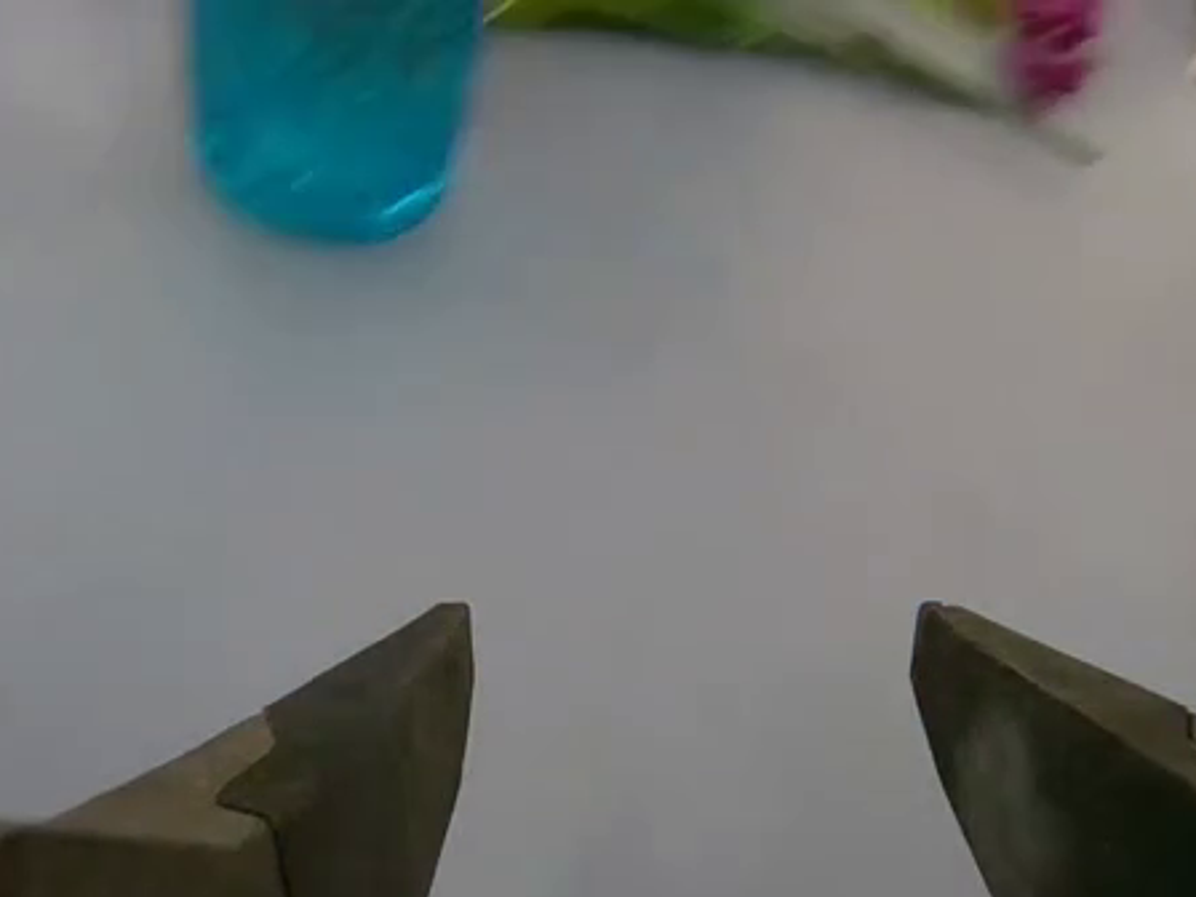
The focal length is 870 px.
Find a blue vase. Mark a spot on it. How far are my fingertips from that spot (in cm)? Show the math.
Where the fingertips would meet: pixel (699, 640), depth ≈ 11.0 cm
Blue vase: pixel (329, 76), depth ≈ 17.5 cm
Ahead = object depth - fingertip depth = 17.5 - 11.0 = 6.5 cm
Right of the fingertips ≈ -6.9 cm
Down from the fingertips ≈ -10.3 cm
Straight-line distance = √(ahead² + right² + down²) = √(6.5² + (-6.9)² + (-10.3)²) = 14.0 cm
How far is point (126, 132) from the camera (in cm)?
20.3
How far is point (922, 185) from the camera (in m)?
0.307
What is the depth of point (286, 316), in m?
0.194
